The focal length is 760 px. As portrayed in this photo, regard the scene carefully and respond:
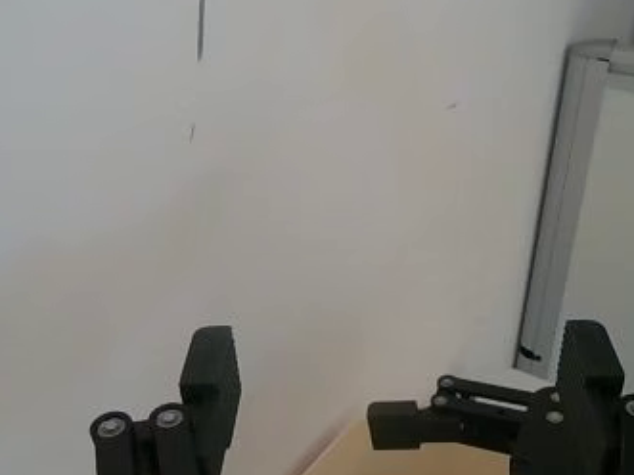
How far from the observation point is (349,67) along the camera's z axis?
34.7cm

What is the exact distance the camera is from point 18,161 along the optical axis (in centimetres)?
21.6

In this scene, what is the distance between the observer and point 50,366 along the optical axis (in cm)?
24.7

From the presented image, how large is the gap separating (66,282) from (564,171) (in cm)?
54.2

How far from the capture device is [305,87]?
1.057 ft

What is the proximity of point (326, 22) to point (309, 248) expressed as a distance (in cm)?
10.6

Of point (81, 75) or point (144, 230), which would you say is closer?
point (81, 75)

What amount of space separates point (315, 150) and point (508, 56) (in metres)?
0.24

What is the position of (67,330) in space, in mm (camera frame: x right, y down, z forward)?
(-80, 30, 250)

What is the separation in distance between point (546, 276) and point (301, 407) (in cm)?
40.9

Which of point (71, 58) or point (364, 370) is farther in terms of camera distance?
point (364, 370)

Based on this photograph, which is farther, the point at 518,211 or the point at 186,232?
the point at 518,211

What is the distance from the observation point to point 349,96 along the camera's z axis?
355mm

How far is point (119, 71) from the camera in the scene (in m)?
0.24

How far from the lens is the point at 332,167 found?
1.188ft

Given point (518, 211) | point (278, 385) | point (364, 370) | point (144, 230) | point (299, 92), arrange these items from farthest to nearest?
point (518, 211) → point (364, 370) → point (278, 385) → point (299, 92) → point (144, 230)

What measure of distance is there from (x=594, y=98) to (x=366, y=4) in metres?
0.38

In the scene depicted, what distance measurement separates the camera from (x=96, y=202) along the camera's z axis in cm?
24.5

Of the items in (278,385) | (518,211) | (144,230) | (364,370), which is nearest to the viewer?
(144,230)

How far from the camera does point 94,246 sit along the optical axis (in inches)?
9.87

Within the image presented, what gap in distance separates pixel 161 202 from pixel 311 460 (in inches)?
8.67

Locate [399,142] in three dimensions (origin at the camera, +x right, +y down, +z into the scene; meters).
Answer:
(0.046, -0.051, 0.414)

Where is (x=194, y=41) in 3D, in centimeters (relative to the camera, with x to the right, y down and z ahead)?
(-4.0, -6.5, 25.9)
